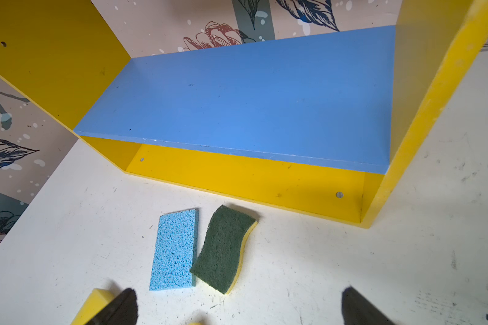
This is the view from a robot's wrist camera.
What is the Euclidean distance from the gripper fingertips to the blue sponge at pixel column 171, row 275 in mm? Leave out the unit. 268
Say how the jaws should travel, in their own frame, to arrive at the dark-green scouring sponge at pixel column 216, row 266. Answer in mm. left by 34, down by 152 and forward by 156
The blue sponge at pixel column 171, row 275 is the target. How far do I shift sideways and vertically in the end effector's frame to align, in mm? left by 108 and down by 182
